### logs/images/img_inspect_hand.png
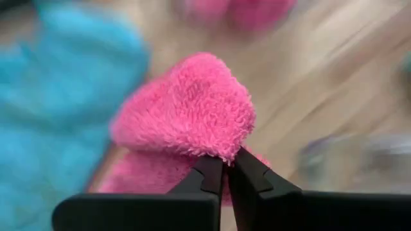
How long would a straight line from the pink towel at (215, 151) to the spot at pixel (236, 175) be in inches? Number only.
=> 0.5
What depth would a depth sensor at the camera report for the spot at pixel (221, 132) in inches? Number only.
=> 3.8
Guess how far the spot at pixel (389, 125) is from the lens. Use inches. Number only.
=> 12.5
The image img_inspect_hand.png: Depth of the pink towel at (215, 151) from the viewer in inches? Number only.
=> 3.5
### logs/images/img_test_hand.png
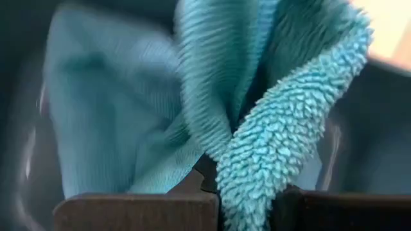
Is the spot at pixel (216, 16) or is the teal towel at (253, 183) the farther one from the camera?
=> spot at pixel (216, 16)
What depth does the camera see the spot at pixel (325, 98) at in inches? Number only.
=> 2.7
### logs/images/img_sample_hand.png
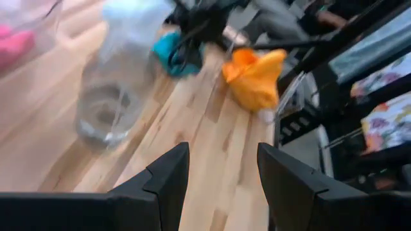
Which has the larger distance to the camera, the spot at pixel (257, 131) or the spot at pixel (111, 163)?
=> spot at pixel (257, 131)
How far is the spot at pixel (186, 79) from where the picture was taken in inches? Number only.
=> 21.0
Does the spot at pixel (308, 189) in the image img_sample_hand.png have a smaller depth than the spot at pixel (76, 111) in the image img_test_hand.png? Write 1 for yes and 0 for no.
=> 1
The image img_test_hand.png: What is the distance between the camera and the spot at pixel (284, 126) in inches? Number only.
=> 2.6
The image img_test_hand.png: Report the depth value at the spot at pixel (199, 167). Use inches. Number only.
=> 3.0
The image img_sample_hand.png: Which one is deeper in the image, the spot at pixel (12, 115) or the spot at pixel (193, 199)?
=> spot at pixel (193, 199)
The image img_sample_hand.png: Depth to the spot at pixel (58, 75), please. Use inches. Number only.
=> 14.4
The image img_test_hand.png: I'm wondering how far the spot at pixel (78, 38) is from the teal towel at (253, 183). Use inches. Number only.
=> 5.2
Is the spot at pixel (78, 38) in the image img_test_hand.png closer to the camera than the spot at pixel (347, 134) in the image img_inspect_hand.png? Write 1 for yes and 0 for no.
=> 1
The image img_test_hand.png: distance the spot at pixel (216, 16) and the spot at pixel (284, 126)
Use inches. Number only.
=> 2.0
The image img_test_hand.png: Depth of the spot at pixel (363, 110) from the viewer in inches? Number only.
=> 5.6
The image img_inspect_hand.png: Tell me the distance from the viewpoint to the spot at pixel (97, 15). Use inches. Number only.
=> 8.6
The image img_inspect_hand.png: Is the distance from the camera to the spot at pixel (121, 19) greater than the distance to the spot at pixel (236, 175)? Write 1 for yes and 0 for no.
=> 1
